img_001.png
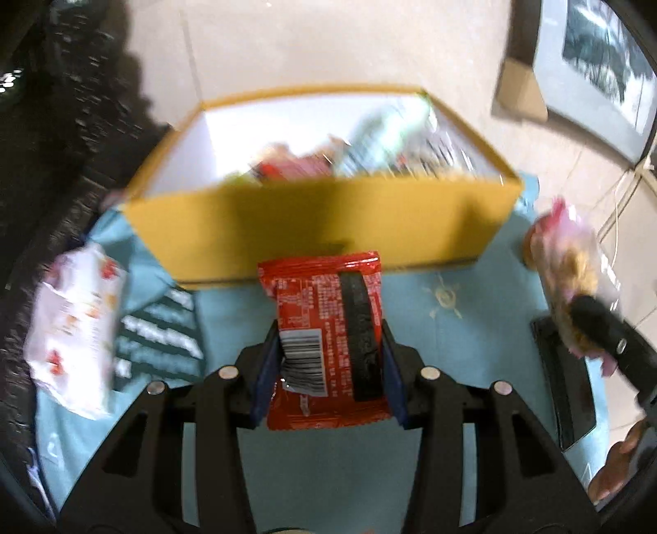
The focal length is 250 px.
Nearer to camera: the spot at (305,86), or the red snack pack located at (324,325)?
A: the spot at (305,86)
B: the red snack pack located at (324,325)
B
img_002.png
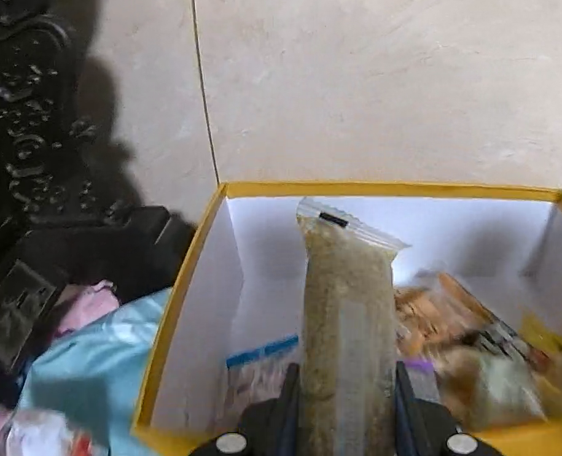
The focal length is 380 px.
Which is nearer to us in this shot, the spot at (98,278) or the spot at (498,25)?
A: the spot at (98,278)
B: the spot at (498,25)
B
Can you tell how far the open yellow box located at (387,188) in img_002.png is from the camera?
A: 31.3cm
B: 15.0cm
A
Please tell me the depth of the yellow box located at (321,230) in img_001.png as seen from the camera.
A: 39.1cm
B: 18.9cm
B
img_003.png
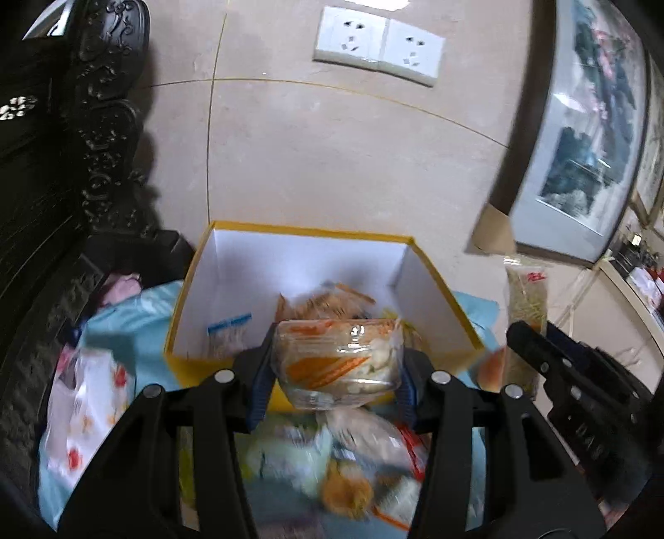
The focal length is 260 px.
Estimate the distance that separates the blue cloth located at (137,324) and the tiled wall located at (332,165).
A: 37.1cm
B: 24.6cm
A
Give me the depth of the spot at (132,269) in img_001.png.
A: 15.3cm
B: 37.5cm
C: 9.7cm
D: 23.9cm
D
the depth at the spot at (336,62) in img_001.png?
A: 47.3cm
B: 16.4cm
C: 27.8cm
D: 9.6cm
C
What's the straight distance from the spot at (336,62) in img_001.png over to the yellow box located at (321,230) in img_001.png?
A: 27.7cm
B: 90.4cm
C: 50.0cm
A
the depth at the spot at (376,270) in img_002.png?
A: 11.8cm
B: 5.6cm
A
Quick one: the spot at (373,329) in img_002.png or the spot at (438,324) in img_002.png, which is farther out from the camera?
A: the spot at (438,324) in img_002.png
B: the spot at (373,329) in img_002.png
A
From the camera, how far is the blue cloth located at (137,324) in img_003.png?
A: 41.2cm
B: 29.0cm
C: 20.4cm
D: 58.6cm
B
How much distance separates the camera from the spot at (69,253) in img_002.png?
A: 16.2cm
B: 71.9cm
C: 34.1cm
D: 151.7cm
C
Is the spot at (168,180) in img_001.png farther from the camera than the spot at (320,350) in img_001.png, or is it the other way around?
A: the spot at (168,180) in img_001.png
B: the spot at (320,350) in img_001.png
A
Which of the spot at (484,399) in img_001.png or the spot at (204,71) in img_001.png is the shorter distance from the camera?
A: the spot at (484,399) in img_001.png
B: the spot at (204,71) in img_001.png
A
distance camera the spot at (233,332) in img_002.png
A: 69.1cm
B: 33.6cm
B
